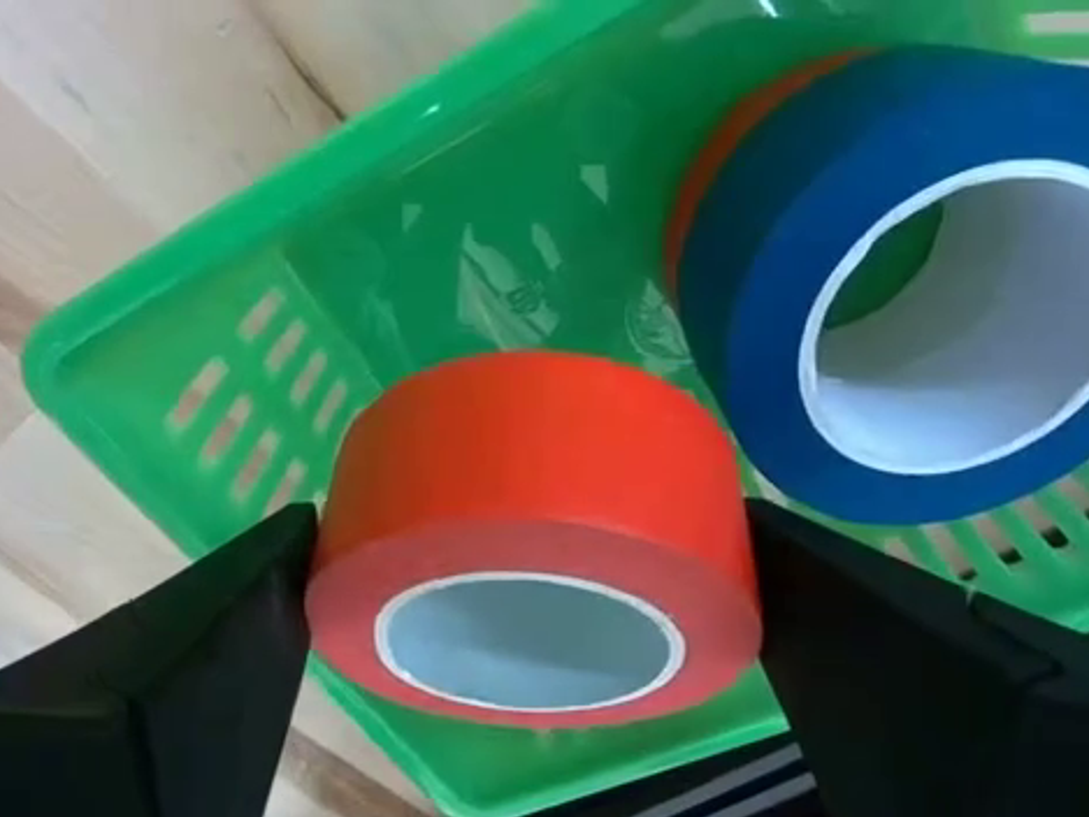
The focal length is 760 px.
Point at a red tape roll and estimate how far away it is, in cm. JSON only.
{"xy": [535, 602], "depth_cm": 10.7}
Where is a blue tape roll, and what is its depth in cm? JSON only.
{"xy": [911, 416], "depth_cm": 11.2}
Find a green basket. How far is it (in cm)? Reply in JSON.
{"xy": [453, 235], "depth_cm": 13.7}
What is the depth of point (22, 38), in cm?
12.6
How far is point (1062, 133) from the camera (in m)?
0.080
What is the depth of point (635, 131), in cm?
12.7
